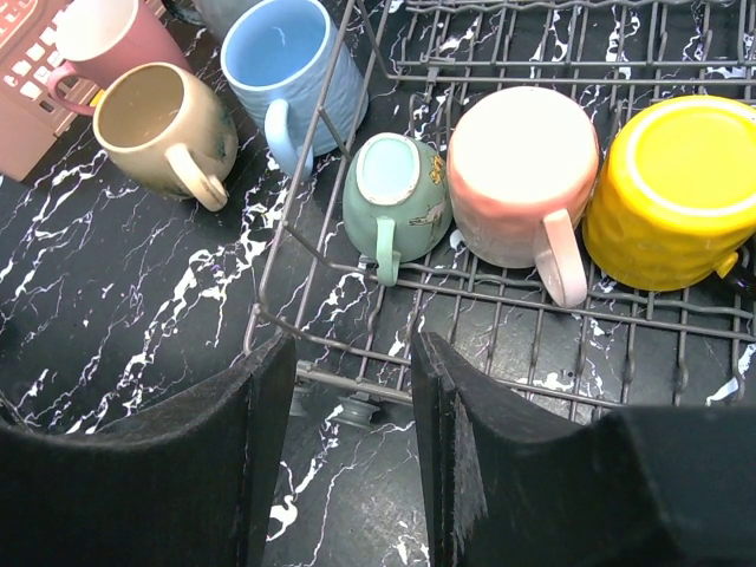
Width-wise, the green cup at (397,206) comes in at 8.7 cm.
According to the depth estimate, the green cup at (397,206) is 29.7 cm from the camera.
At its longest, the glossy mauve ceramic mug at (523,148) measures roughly 11.3 cm.
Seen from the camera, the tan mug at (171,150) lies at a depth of 34.9 cm.
